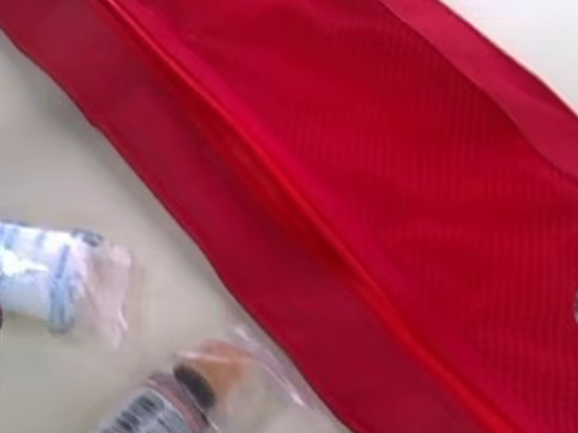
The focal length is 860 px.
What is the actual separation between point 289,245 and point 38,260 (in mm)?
96

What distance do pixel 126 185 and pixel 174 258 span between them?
1.60 inches

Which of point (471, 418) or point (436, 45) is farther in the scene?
point (436, 45)

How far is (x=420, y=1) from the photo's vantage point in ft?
1.409

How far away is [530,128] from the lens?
15.21 inches

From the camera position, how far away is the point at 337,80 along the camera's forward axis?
385mm

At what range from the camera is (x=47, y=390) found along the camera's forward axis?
29.0 cm

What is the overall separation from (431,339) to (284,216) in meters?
0.074

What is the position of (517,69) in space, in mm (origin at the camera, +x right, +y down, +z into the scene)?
(104, -67, 412)

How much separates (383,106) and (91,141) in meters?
0.126

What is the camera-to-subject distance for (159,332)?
0.310 m

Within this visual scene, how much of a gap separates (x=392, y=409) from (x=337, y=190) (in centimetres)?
9.3

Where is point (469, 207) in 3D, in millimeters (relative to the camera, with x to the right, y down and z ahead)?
(71, -3, 354)

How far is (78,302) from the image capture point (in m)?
0.298

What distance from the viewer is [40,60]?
0.378m

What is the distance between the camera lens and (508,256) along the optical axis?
343mm

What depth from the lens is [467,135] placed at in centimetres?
37.8

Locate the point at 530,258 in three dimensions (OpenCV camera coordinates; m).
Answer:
(0.093, 0.016, 0.344)
